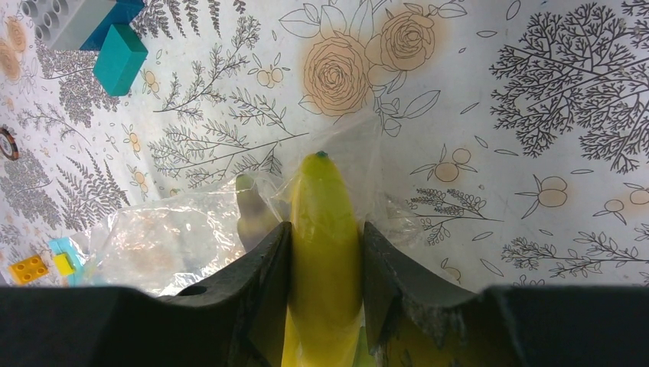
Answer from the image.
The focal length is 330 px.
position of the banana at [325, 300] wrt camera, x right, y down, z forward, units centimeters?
-0.1, 4.3, 12.7

